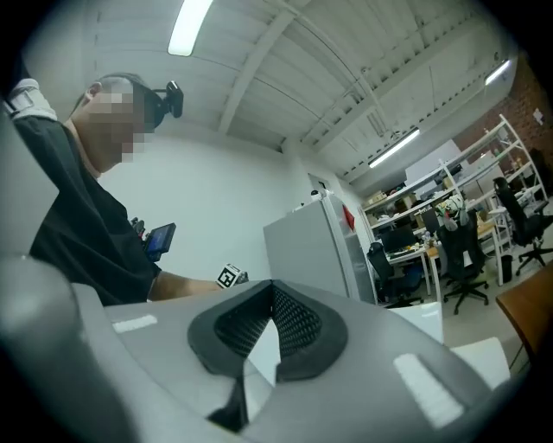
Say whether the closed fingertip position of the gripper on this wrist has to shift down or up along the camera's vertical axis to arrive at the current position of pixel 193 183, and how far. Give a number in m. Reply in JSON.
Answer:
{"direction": "up", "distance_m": 0.324}

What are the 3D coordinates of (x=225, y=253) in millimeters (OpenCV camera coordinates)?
(-359, 250, 858)

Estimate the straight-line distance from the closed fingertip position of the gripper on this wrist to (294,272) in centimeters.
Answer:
69.6

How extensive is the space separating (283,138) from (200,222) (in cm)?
165.5

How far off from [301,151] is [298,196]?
701mm

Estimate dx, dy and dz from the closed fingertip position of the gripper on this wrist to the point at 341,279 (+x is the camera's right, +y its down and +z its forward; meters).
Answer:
(0.311, 0.238, 0.439)

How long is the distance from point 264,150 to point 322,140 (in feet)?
3.19

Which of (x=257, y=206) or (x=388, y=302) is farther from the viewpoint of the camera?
(x=388, y=302)

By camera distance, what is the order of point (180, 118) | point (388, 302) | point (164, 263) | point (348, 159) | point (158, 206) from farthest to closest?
point (348, 159) > point (388, 302) > point (180, 118) > point (158, 206) > point (164, 263)

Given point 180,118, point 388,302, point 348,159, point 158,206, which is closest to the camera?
point 158,206

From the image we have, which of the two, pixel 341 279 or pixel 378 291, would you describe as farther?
pixel 378 291

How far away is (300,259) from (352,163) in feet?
9.31

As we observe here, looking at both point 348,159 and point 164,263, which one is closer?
point 164,263

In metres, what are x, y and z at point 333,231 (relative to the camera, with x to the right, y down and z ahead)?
(0.277, 0.066, 0.606)

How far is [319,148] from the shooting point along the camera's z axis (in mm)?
1916

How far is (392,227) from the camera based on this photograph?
245.5cm

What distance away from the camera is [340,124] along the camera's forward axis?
157.7 cm

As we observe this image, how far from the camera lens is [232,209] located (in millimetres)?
1027

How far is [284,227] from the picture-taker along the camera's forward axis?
0.83 metres

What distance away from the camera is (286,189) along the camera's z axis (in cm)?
150.8

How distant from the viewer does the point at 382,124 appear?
5.277ft

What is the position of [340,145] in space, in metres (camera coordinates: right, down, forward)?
(1.158, -1.305, 2.065)

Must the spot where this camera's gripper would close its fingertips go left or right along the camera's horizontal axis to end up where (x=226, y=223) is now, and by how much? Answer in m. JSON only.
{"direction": "left", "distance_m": 0.372}

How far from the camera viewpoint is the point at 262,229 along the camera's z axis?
1.10 m

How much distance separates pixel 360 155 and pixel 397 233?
172.9cm

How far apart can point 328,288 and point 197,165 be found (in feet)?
4.33

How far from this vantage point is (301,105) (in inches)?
51.93
